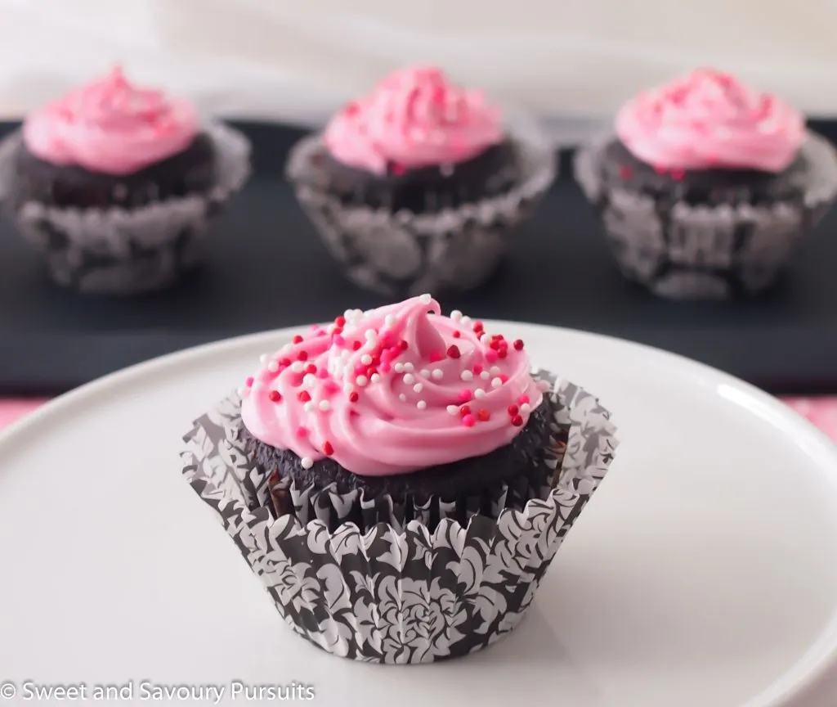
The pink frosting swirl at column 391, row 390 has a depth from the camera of 31.3 cm.
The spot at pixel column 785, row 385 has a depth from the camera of 47.7 cm.
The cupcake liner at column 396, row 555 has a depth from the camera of 31.0 cm.
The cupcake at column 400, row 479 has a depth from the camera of 31.3 cm.
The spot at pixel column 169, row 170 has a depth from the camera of 51.3 cm.
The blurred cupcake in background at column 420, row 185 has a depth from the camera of 49.4 cm.
